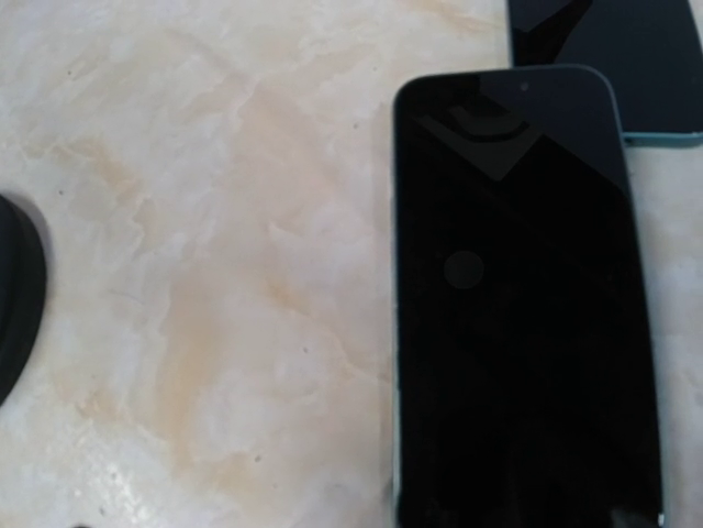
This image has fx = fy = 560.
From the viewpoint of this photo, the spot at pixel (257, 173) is eight inches away.
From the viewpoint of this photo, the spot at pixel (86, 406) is seven inches away.
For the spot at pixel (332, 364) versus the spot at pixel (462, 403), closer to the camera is the spot at pixel (462, 403).
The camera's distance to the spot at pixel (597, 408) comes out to five inches.
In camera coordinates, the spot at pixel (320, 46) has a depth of nine inches.
